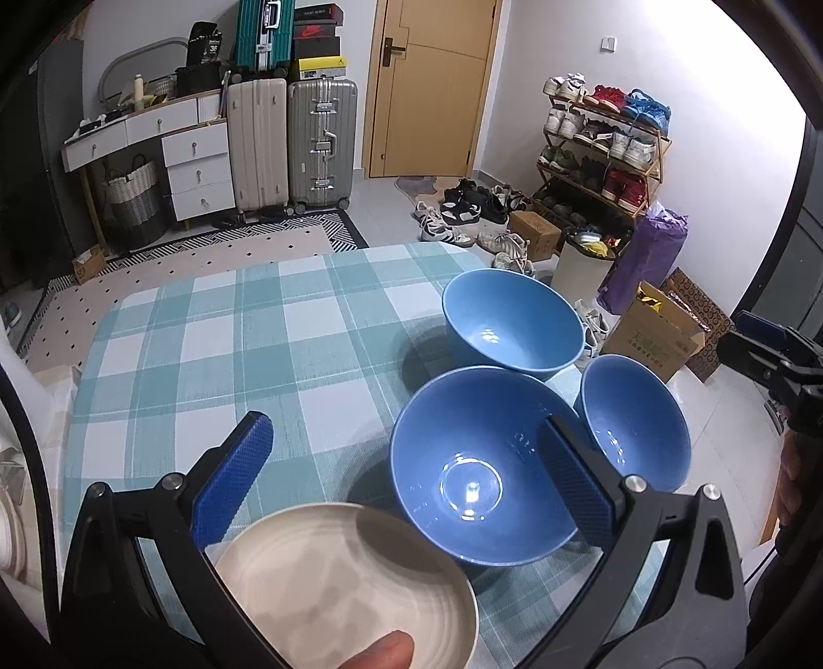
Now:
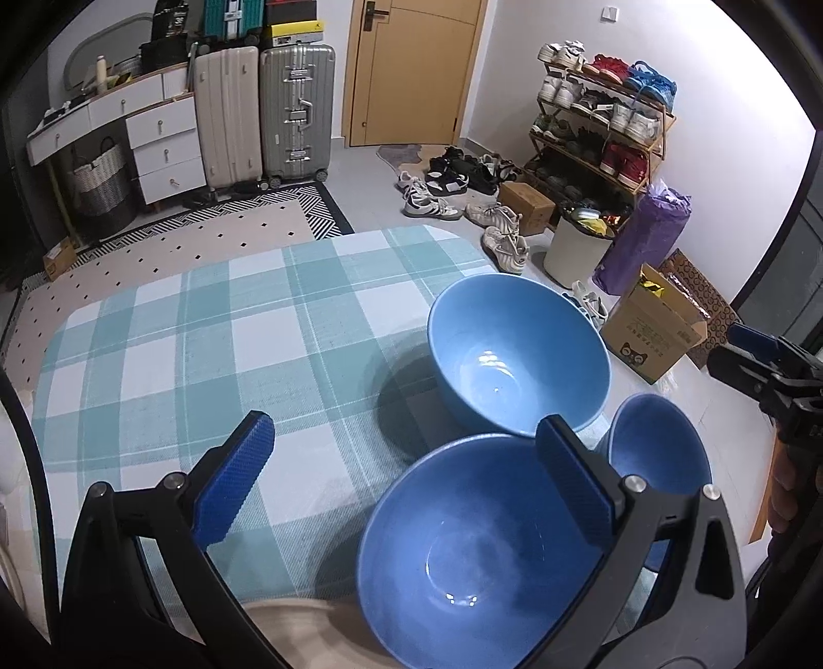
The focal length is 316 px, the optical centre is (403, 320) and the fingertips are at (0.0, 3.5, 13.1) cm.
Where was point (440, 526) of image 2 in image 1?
[451, 456]
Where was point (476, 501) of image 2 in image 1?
[482, 436]
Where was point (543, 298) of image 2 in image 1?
[539, 292]
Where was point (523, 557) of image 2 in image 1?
[523, 486]
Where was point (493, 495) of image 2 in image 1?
[494, 428]
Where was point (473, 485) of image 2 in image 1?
[478, 420]
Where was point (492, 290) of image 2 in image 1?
[496, 282]
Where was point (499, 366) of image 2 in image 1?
[496, 343]
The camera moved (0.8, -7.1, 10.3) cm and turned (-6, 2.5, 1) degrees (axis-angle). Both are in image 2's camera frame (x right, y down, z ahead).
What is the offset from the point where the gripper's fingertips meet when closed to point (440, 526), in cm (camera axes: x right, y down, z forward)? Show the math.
Match in image 1: (451, 456)
Lens distortion: too large to triangulate
Estimated depth ≈ 22.6 cm
Right of the camera ≈ 3.1 cm
Down from the camera ≈ 17.6 cm
From the fingertips = (right, down, depth) - fingertips = (3.1, 17.6, 22.6) - (0.0, 3.5, 13.1) = (3.1, 14.1, 9.5) cm
Between the fingers? no
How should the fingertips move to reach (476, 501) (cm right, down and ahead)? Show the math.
Match in image 1: (482, 436)
Lens distortion: too large to triangulate
Estimated depth ≈ 23.6 cm
Right of the camera ≈ 6.3 cm
Down from the camera ≈ 15.7 cm
From the fingertips = (right, down, depth) - fingertips = (6.3, 15.7, 23.6) - (0.0, 3.5, 13.1) = (6.3, 12.2, 10.5) cm
Between the fingers? no
